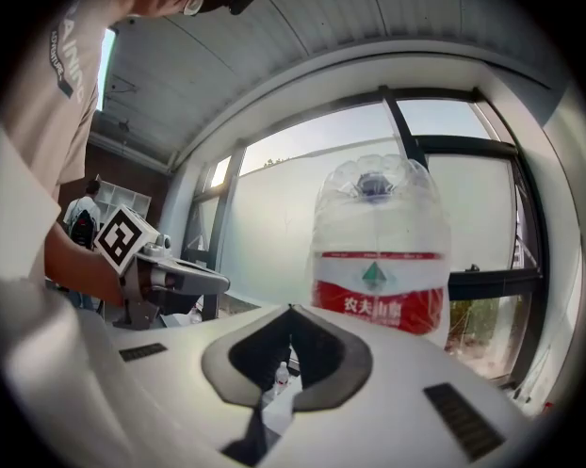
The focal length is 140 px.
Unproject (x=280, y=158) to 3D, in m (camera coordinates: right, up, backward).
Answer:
(-0.123, 0.724, -1.271)

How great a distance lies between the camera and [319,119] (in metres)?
1.14

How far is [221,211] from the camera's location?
144.8 centimetres

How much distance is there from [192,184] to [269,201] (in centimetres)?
166.1

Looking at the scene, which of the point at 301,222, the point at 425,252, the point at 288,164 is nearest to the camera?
the point at 425,252

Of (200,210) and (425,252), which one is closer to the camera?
(425,252)

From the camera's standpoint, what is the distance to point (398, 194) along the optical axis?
0.15 metres

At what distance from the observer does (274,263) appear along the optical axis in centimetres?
104.6

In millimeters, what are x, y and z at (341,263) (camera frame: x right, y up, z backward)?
(62, -37, -174)

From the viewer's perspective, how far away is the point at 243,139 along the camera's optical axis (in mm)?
1628

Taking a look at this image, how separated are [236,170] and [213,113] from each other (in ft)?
3.23

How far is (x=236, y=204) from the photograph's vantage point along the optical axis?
144.7 cm

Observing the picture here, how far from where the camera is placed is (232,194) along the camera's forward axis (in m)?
1.52

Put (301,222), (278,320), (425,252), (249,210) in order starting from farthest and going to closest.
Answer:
(249,210)
(301,222)
(425,252)
(278,320)

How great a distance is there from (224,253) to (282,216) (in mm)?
770

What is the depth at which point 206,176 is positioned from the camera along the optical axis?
207.2 cm

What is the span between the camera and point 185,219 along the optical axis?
6.076ft

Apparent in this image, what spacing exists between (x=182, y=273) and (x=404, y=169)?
1.075ft

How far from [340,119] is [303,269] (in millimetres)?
1308

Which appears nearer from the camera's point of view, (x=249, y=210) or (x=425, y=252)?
(x=425, y=252)

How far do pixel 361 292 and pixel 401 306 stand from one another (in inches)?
1.91

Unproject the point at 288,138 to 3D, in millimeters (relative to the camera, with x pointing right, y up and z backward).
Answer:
(-44, 964, -1285)

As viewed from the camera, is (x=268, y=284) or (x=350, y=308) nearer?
(x=350, y=308)
